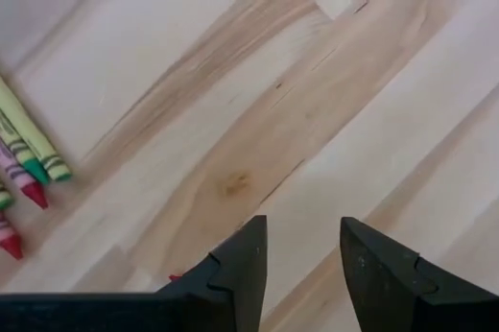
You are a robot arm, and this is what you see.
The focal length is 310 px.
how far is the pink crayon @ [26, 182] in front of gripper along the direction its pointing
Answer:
48 millimetres
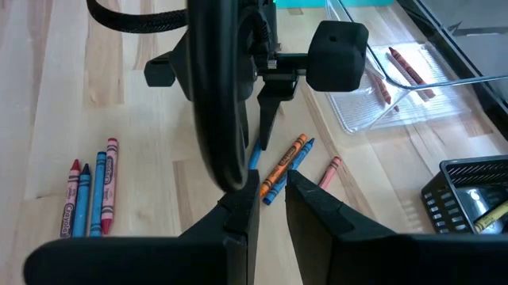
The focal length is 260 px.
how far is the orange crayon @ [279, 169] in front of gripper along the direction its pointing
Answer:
140 millimetres
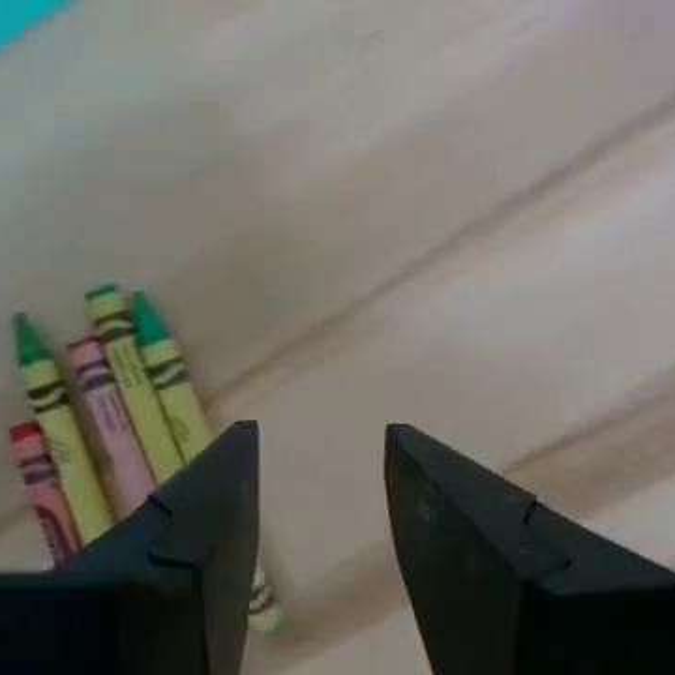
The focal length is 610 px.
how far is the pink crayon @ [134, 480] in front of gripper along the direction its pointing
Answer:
34 millimetres
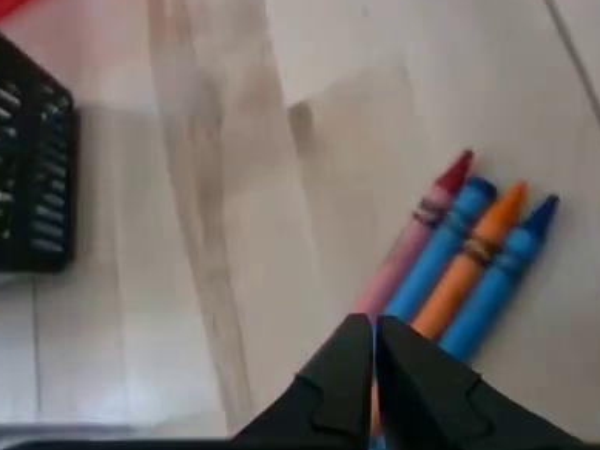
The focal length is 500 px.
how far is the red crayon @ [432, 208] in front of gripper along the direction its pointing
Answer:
34 millimetres
